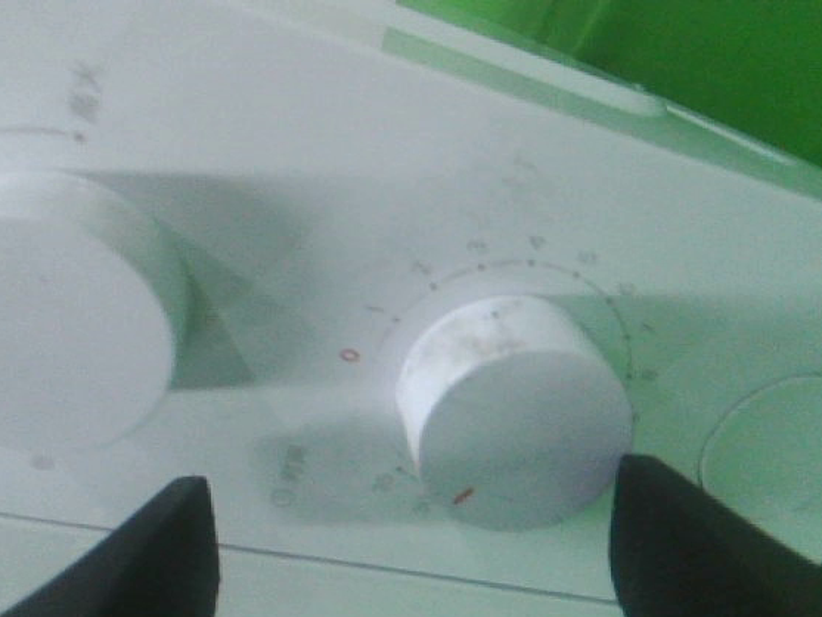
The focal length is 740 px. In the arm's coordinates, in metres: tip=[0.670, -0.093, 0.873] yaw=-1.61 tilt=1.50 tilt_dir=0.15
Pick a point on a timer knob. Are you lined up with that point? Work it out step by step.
Timer knob: at (514, 414)
Where the gripper would land if lowered vertically: (397, 518)
Error right in the picture ≈ 0.025 m
Error up in the picture ≈ 0.003 m
Picture right, in the arm's axes = (cos(yaw), sin(yaw)) = (cos(-1.61), sin(-1.61)) = (-0.039, -0.999)
Picture up, in the arm's axes = (-sin(yaw), cos(yaw)) = (0.999, -0.039)
Move = error right · picture right + error up · picture up = 0.025 · (-0.039, -0.999) + 0.003 · (0.999, -0.039) = (0.002, -0.025) m
Goal = tip + move = (0.670, -0.093) + (0.002, -0.025) = (0.672, -0.118) m
Length of the move = √(0.002² + (-0.025)²) = 0.025 m
Lined up (within 0.02 m)? 0.025 ≥ 0.02, so no
